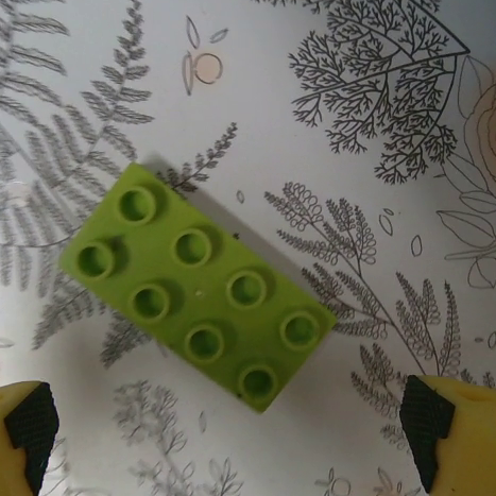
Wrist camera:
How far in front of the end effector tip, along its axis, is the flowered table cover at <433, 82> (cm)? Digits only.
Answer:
4.5
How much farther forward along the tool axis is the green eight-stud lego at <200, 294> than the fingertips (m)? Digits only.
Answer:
0.015
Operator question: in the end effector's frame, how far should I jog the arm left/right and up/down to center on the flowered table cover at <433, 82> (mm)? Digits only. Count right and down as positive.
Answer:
[+54, -64]
